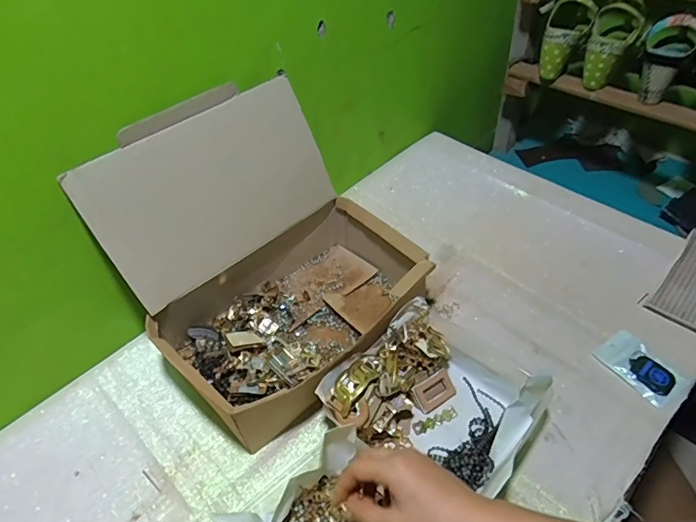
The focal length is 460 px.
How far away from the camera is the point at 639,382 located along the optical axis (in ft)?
1.906

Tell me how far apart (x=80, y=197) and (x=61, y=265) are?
0.088 metres

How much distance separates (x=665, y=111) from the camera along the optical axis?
767 millimetres

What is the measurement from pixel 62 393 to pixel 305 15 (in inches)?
24.05

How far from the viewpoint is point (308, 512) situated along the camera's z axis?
473mm

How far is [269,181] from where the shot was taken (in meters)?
0.652

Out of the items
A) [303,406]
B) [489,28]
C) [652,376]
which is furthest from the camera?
[489,28]

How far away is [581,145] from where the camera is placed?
3.666 ft

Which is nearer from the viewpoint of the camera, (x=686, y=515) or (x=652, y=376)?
(x=652, y=376)

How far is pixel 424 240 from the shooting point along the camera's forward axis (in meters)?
0.786

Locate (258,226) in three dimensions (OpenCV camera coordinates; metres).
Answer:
(-0.127, -0.050, 0.656)

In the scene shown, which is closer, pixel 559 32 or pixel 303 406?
pixel 303 406

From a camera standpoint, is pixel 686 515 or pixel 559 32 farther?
pixel 686 515

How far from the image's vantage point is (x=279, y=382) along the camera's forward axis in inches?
22.40

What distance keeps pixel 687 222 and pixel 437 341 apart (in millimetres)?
659

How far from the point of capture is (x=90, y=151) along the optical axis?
511mm

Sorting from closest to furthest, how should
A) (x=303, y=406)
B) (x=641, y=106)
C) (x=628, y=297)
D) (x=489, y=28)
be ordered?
(x=303, y=406), (x=628, y=297), (x=641, y=106), (x=489, y=28)

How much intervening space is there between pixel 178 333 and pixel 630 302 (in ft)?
2.138

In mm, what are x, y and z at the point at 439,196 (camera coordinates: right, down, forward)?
(167, -117, 841)

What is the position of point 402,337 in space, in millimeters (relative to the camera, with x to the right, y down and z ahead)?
(69, 97, 583)

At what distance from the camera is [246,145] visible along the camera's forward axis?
2.039 ft

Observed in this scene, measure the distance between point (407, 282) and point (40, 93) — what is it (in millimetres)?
448

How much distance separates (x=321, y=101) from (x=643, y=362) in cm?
58.7
